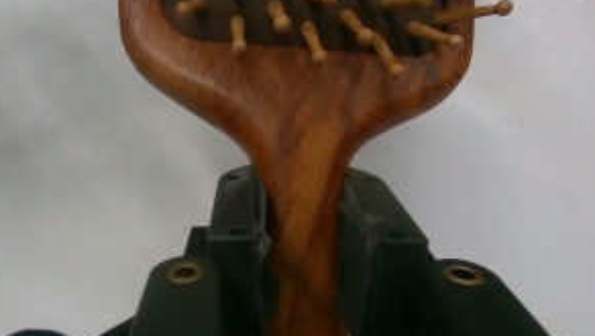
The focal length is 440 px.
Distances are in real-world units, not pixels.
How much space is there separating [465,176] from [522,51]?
0.396 ft

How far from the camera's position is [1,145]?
21.2cm

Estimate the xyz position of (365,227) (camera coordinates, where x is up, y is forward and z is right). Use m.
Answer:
(-0.009, 0.070, 0.010)

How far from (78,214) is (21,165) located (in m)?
0.04

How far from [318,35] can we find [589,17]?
33.8cm

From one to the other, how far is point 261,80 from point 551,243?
0.650ft

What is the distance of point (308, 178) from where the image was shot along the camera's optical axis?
0.257 feet

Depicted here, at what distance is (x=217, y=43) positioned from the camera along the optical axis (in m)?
0.08

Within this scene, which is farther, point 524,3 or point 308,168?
point 524,3

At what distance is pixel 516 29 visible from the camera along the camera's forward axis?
32.1cm

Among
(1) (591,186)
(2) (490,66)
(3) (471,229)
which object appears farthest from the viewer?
(2) (490,66)

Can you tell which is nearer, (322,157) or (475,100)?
(322,157)

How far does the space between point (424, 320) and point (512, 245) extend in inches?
6.80

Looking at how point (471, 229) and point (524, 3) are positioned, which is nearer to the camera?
point (471, 229)

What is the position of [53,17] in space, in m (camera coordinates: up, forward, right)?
(0.097, 0.273, -0.157)

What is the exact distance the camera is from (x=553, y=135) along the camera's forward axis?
0.27 m

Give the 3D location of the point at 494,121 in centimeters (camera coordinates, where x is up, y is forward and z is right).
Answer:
(2.7, 26.5, 11.2)

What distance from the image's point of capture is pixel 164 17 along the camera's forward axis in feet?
0.26

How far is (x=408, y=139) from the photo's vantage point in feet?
0.82

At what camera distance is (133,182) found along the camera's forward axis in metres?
0.21

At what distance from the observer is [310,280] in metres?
0.08

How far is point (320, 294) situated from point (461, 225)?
6.35 inches

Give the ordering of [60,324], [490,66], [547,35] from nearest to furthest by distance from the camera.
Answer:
[60,324], [490,66], [547,35]
